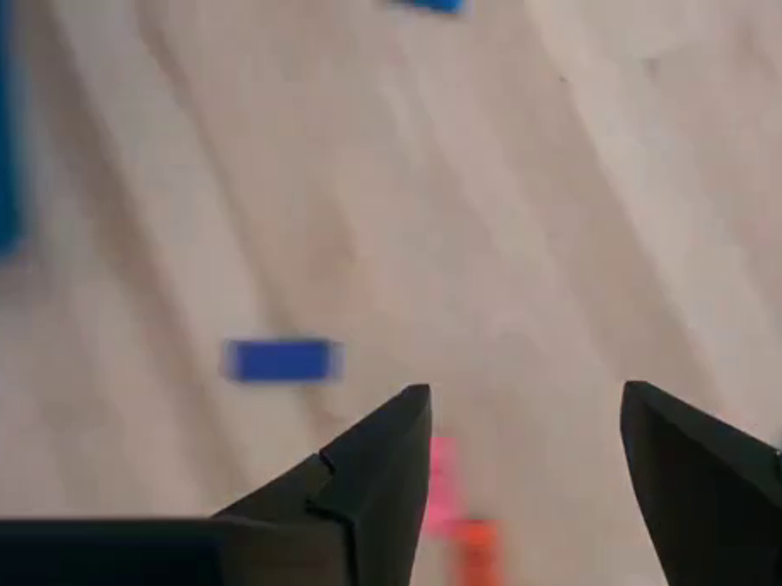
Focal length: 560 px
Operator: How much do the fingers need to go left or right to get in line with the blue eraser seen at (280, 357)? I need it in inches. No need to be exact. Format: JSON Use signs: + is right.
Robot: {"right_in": -4}
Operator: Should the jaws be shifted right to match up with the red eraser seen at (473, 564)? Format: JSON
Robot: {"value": false}
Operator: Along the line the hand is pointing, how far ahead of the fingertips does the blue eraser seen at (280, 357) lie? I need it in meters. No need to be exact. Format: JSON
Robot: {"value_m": 0.16}
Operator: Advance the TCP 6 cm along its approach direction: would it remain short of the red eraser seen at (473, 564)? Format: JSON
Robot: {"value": true}
